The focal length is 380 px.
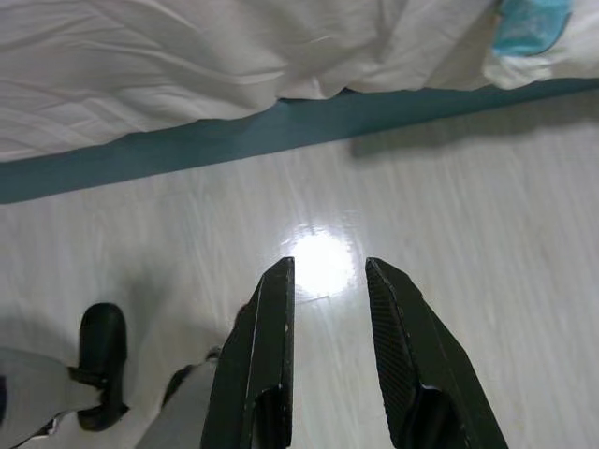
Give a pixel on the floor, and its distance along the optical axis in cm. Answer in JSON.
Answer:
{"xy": [449, 243], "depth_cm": 68.9}

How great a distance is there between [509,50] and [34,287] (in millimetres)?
726

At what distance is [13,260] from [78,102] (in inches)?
15.44

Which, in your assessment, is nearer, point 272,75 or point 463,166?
point 272,75

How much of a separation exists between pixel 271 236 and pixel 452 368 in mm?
591

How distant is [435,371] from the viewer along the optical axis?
0.225ft

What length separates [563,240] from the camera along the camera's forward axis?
721 mm

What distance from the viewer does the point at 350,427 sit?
0.627 m

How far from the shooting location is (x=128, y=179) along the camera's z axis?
638 millimetres

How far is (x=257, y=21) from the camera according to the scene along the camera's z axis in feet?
1.077

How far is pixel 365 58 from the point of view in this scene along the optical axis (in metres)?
0.401

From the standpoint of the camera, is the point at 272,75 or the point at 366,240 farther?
the point at 366,240

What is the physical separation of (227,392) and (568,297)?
833mm

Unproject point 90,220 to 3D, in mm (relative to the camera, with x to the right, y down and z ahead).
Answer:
(-353, 2, 626)

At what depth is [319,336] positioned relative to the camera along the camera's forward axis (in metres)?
0.642

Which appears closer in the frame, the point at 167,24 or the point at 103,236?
the point at 167,24

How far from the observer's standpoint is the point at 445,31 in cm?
37.0

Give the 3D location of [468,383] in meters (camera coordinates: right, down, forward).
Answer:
(0.031, 0.030, 0.068)
